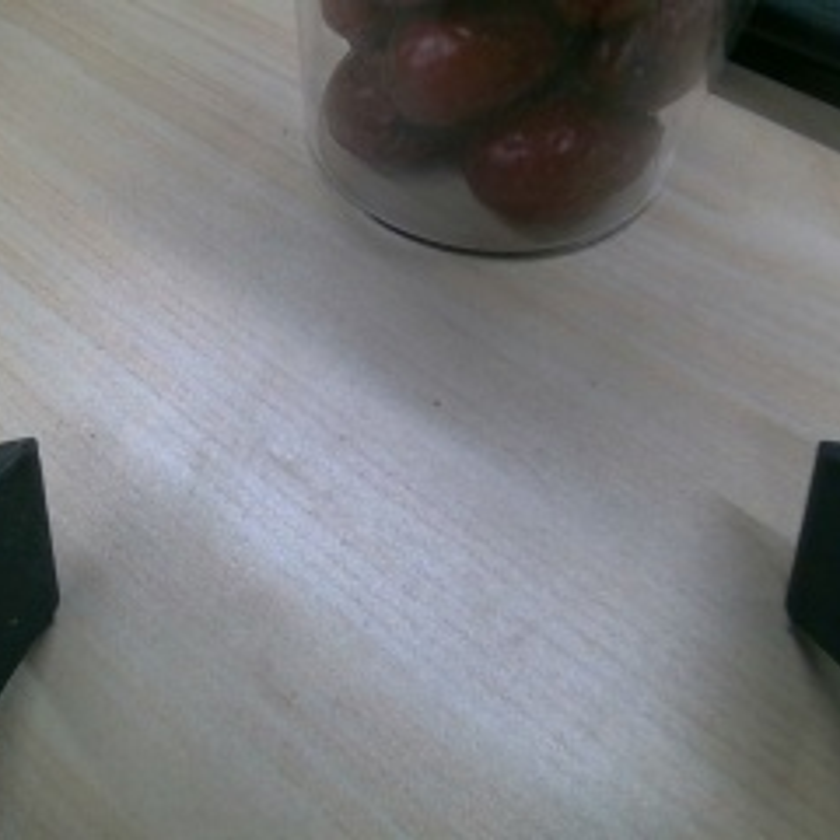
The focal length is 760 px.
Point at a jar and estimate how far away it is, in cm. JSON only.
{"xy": [498, 110], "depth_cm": 10.0}
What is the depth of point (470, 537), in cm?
10.1
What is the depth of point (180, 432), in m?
0.108
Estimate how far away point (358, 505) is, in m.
0.103
